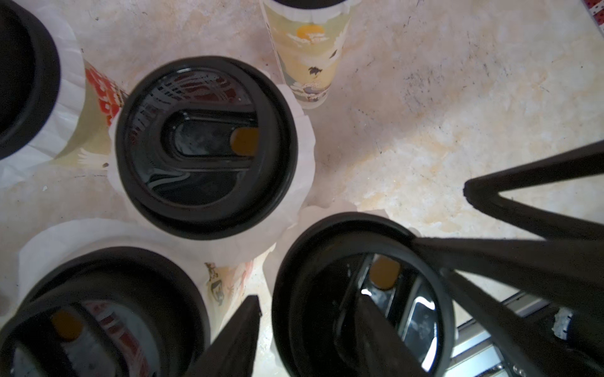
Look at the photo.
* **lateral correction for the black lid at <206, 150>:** Left.
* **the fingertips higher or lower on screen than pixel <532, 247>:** Lower.
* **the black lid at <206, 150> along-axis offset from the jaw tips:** 3.1 cm.
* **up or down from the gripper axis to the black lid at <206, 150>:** Up.
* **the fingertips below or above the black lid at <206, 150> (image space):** Below.
